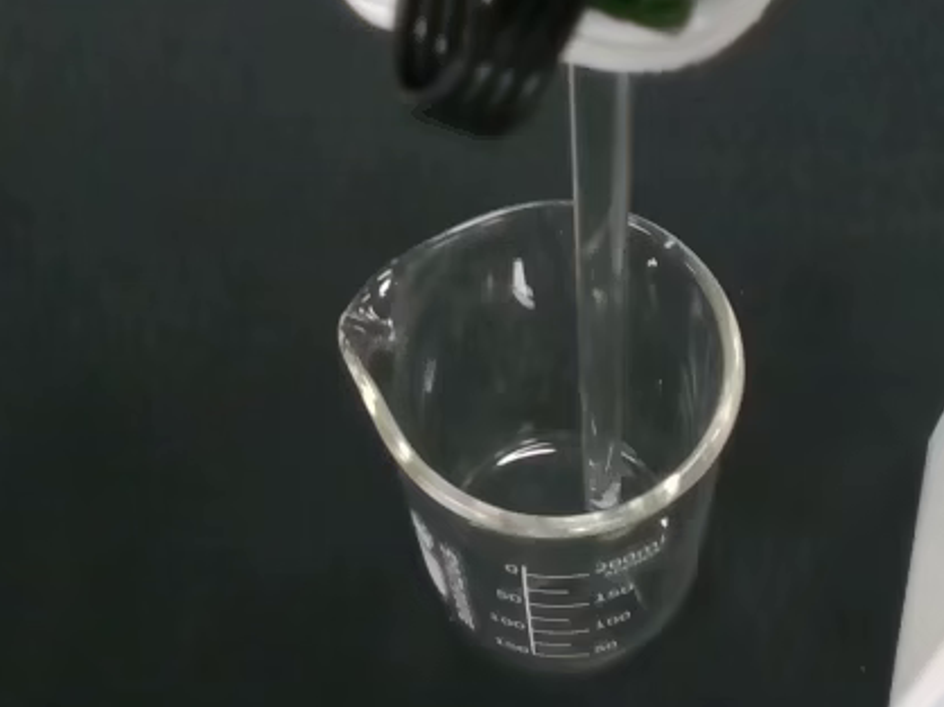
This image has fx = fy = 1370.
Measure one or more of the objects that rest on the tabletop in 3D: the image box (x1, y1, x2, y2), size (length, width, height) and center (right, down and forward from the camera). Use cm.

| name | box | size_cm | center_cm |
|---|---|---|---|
| clear glass beaker | [339, 201, 743, 673] | [6.8, 6.6, 9.8] | [1.6, 2.4, 29.0] |

